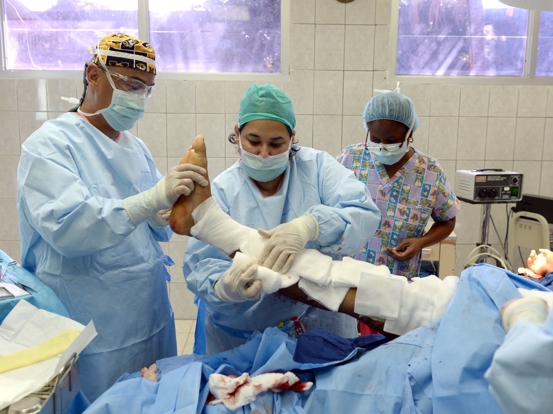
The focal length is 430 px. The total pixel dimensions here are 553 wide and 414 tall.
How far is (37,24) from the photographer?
292 centimetres

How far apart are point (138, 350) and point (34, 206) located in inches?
22.0

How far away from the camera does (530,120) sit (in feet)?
9.63

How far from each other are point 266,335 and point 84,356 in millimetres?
625

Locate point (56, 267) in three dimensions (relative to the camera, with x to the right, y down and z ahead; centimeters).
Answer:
(-64, 18, 125)

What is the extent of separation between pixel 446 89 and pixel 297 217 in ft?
6.80

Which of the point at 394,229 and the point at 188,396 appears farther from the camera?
the point at 394,229

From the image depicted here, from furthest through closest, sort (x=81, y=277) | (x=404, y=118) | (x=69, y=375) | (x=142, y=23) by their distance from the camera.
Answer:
(x=142, y=23) → (x=404, y=118) → (x=81, y=277) → (x=69, y=375)

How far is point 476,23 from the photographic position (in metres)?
2.96

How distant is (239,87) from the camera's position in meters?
2.92

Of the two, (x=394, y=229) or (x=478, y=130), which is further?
(x=478, y=130)

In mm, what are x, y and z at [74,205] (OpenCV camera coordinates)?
(-520, -3, 1098)

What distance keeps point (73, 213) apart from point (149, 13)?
229 centimetres

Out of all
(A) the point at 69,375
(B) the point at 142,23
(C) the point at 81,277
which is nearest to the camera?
(A) the point at 69,375

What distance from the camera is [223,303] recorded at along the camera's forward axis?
1.19 meters

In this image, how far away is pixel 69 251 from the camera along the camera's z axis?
1136mm

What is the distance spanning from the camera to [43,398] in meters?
0.75

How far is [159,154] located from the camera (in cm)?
300

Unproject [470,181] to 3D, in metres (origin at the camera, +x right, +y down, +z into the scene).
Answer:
(1.13, -0.15, 2.48)

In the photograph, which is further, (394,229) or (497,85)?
(497,85)

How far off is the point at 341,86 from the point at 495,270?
2.10 metres

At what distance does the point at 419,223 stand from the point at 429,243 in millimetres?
102

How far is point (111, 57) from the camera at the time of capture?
1.33 meters
